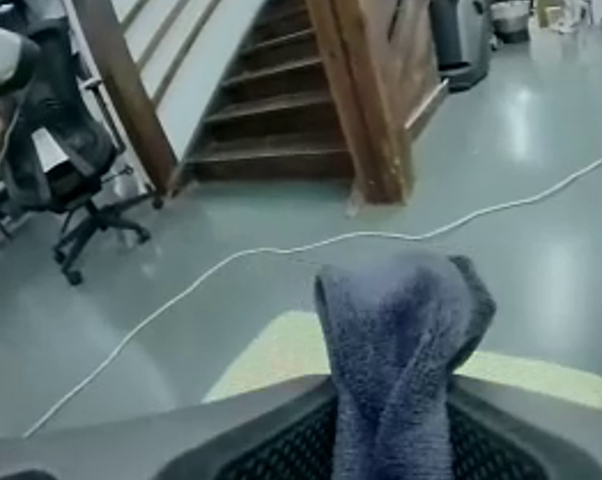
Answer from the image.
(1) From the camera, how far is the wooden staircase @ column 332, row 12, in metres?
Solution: around 0.84 metres
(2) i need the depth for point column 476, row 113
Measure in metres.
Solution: around 1.54 metres
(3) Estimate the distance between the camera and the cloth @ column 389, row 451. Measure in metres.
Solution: around 0.09 metres
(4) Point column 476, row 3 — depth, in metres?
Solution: around 1.72 metres
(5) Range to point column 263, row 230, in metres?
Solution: around 1.34 metres
